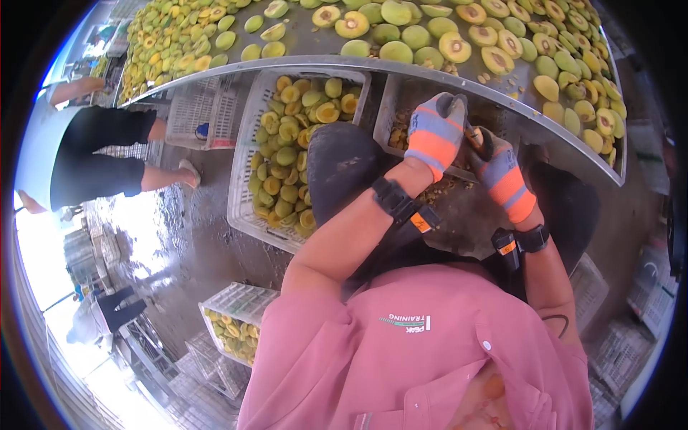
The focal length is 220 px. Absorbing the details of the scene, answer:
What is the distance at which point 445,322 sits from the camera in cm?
18.8

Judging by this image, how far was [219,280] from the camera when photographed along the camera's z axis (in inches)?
46.92

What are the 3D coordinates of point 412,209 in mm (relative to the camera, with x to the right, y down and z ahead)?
(82, -24, 280)

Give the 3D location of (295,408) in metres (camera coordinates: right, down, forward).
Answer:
(-0.040, 0.135, 0.119)

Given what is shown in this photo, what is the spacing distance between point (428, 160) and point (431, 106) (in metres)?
0.074

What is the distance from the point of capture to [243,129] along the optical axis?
22.67 inches

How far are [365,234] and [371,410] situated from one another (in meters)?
0.214

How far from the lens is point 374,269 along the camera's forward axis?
0.345m

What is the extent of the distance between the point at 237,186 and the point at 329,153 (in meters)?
0.496

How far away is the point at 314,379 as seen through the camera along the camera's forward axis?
14.4cm

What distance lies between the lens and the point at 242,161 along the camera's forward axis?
636mm

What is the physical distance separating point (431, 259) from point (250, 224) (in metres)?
0.582

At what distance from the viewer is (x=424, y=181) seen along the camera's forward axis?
26.1 cm

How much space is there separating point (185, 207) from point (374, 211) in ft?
4.478

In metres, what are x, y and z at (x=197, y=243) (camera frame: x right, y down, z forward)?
(-0.981, 0.105, 1.174)

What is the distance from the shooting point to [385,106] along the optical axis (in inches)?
18.09

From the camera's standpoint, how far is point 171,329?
1724 millimetres
